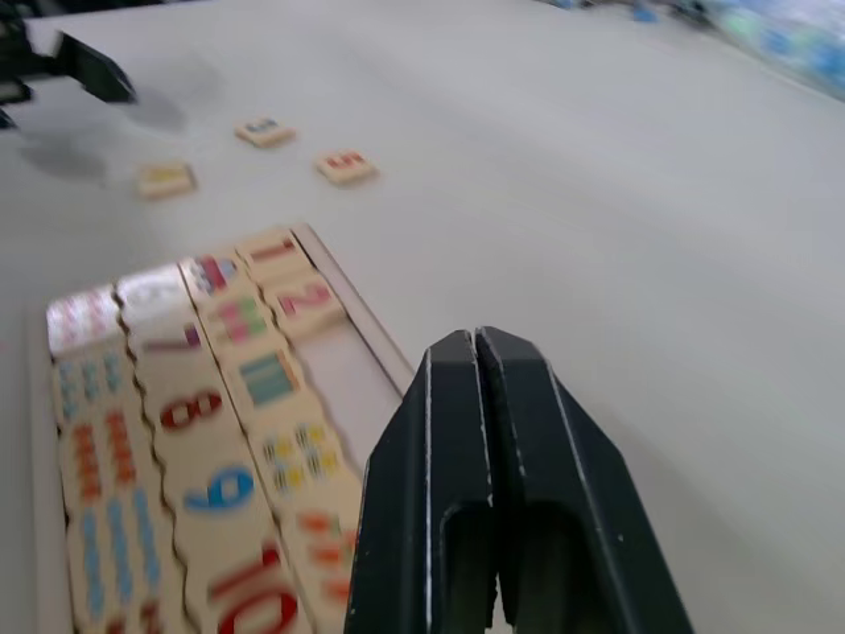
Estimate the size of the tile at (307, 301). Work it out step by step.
Physical size: about 2.7 cm
Endpoints: (277, 318), (332, 289)
Apparent size = sqrt((332 - 277)^2 + (318 - 289)^2) = 62 px
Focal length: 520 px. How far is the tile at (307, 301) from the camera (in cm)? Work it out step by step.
Distance = focal length * physical size / apparent size = 520 * 2.7 / 62 = 22.6 cm
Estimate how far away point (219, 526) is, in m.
0.155
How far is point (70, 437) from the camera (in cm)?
17.7
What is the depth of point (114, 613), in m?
0.139
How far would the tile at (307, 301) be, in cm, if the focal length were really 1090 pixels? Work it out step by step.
Distance = focal length * physical size / apparent size = 1090 * 2.7 / 62 = 47.5 cm
